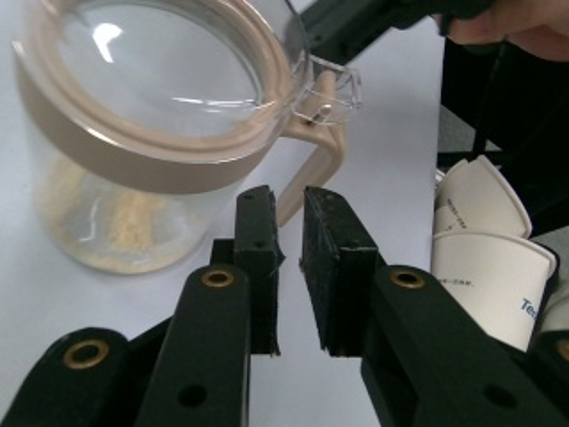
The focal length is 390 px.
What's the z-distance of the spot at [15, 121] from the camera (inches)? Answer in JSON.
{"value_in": 6.6}
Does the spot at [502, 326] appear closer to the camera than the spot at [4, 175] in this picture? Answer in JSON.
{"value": false}
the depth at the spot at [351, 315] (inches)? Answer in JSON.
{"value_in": 3.2}
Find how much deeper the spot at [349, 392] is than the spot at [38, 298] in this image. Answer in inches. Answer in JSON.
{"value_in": 1.9}
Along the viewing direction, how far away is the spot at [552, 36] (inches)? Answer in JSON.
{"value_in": 7.9}
